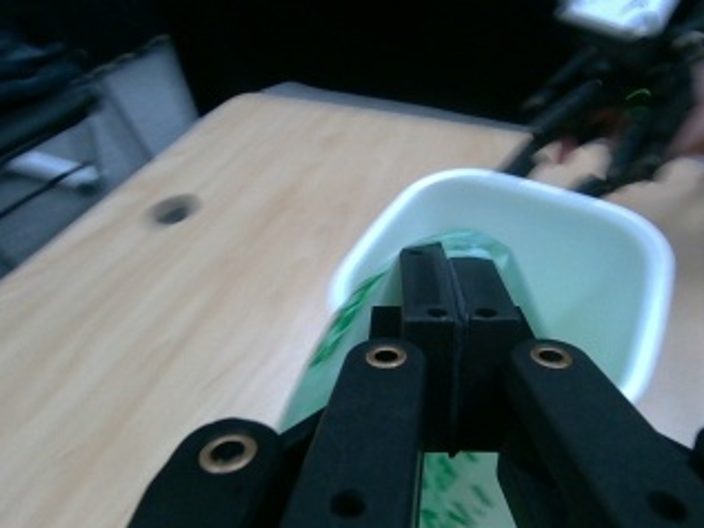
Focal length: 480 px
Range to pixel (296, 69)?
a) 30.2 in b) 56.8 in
b
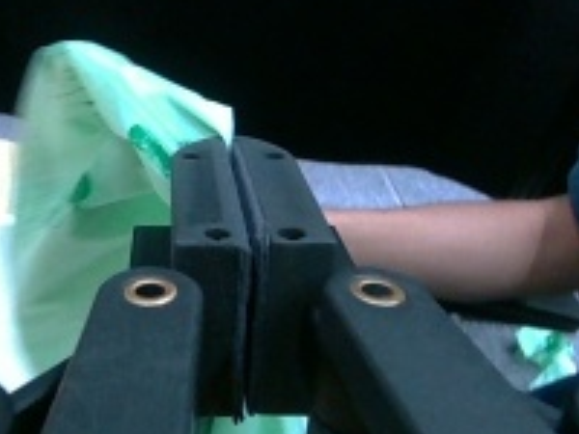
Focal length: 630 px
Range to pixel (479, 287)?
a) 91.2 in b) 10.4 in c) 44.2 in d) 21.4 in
d
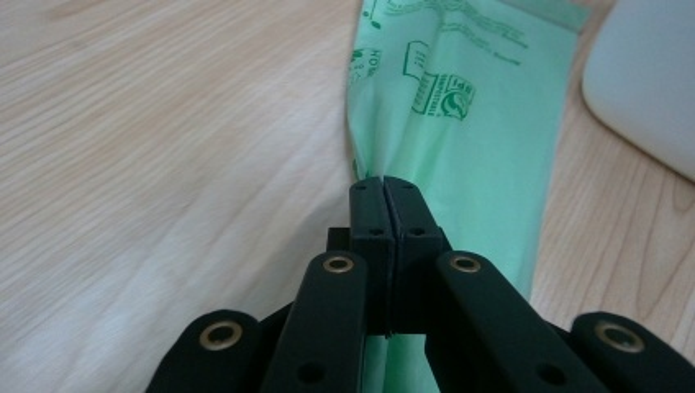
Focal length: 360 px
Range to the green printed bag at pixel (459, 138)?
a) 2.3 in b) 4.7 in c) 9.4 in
b
